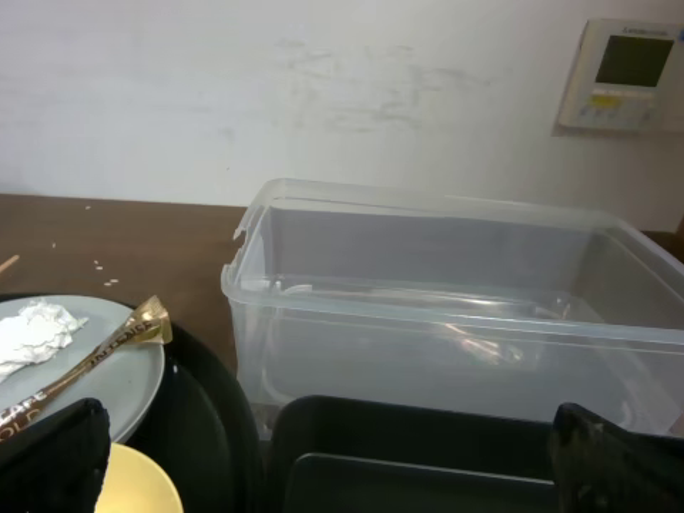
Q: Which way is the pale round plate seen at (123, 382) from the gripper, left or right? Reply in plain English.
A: Left.
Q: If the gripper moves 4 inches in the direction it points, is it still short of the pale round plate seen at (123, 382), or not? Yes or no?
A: Yes.
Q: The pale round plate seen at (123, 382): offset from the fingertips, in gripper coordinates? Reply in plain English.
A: Move the gripper 5.6 inches to the left, 5.6 inches down and 7.2 inches forward.
